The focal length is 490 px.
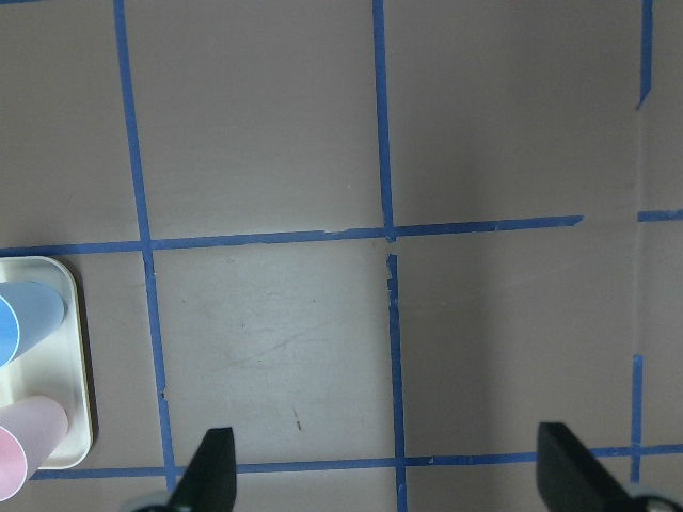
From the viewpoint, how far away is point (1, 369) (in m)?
0.507

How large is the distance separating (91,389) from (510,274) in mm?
442

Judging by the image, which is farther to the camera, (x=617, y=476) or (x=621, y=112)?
(x=617, y=476)

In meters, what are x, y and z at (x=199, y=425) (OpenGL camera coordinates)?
(-0.151, -0.174, -0.514)

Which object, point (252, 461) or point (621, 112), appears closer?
point (621, 112)

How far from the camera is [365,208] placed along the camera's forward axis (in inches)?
18.86

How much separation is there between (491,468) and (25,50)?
24.28 inches

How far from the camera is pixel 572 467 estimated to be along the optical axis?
0.122 meters

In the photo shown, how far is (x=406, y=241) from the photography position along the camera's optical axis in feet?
1.583

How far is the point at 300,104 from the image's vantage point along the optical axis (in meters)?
0.466

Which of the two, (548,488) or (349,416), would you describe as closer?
(548,488)

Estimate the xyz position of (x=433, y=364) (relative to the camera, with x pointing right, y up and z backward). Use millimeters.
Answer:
(90, -107, -499)

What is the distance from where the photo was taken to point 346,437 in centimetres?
51.2

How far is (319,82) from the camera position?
463 millimetres

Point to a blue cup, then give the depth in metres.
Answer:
[27,321], 0.429 metres

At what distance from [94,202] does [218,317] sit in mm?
165

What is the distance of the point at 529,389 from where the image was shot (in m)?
0.501

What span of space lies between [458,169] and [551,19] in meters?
0.157
